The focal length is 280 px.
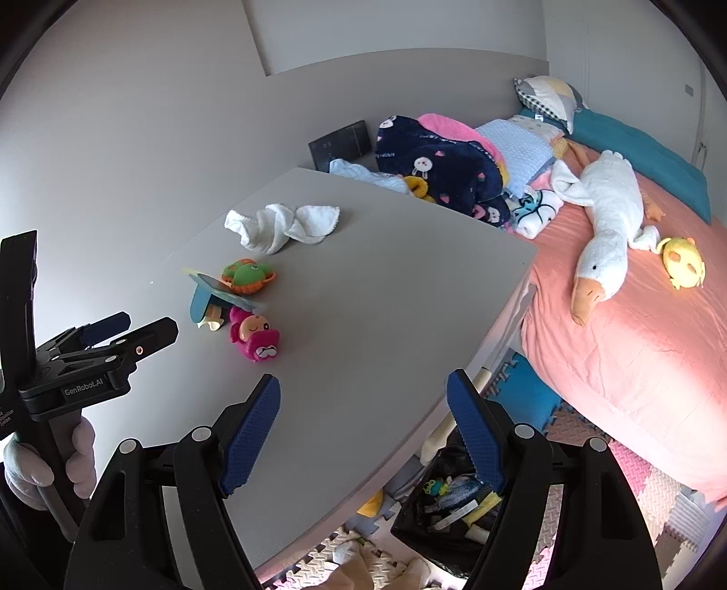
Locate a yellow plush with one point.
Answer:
[684,261]

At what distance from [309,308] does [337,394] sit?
97mm

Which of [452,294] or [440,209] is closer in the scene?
[452,294]

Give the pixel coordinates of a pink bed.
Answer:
[636,341]

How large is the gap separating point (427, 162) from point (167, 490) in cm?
64.4

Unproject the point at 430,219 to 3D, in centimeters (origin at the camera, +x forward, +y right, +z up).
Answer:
(33.0, 8.3, 10.7)

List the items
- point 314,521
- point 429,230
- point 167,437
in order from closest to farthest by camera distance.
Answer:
point 314,521 < point 167,437 < point 429,230

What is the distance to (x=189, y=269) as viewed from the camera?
373 millimetres

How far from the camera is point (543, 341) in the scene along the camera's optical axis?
66.7 centimetres

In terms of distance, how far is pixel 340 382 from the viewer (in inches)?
8.79

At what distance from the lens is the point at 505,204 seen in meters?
0.521

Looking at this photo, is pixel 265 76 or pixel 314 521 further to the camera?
pixel 265 76

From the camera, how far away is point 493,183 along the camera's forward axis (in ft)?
1.507

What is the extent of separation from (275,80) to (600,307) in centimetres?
86.1

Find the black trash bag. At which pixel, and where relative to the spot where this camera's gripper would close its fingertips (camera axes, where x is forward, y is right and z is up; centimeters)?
[448,508], offset (49.7, 24.6, -56.1)

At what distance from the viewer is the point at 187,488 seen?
1.98 inches

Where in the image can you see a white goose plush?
(605, 218)

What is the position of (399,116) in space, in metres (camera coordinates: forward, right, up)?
(0.523, 0.080, 0.429)

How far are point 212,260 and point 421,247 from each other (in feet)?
0.992

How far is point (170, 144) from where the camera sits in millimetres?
320

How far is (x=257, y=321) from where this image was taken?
0.236 meters
